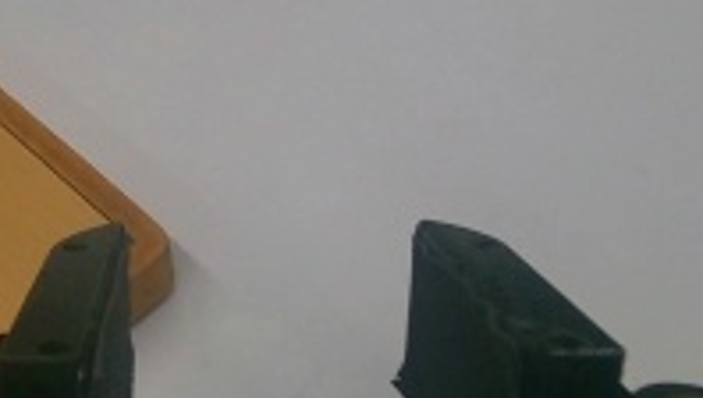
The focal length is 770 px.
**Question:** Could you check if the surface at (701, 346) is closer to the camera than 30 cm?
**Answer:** yes

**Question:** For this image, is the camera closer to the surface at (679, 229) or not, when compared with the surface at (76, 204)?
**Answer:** no

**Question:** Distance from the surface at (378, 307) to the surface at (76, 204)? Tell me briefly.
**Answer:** Roughly 8.8 cm.

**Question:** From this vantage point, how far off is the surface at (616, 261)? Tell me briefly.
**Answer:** Estimated at 23.4 cm.

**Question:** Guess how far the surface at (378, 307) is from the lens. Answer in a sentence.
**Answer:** The camera is 21.5 cm from the surface at (378, 307).

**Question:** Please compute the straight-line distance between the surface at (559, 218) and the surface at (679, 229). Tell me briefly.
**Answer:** Around 3.3 cm, point to point.

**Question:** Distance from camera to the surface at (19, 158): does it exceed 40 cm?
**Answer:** no

